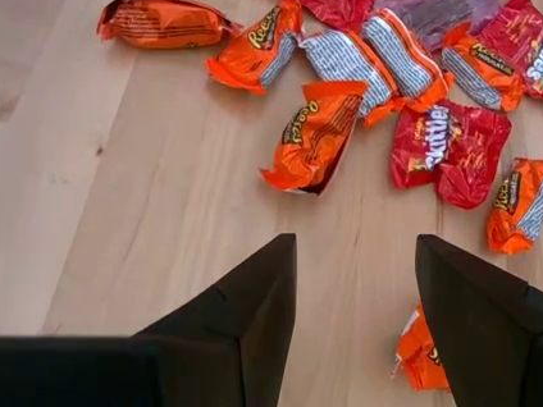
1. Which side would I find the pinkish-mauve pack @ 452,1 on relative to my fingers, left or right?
right
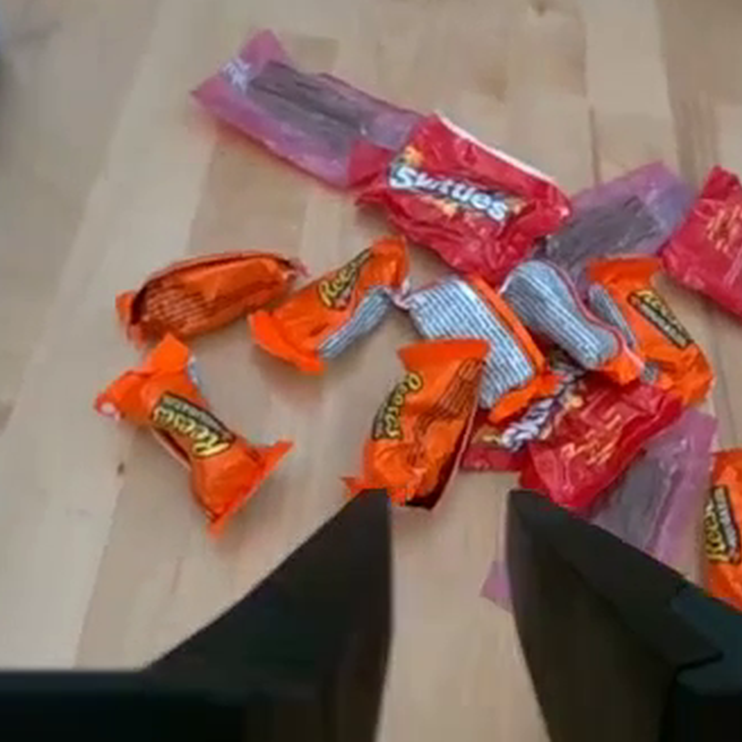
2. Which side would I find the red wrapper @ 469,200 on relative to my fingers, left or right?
right
